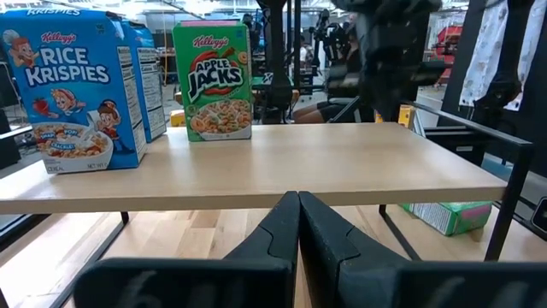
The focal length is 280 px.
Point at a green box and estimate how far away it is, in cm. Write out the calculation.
Location: (211, 42)
Edges: (209, 21), (217, 139)
Size in the image = sqrt((217 - 209)^2 + (139 - 21)^2) = 118 px
Real size: about 12.1 cm
Distance = focal length * real size / size in the image = 280 * 12.1 / 118 = 28.7 cm
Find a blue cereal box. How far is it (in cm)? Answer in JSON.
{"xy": [65, 45], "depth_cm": 20.1}
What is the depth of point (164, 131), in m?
0.337
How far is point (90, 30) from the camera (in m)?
0.201
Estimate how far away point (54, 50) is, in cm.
20.1
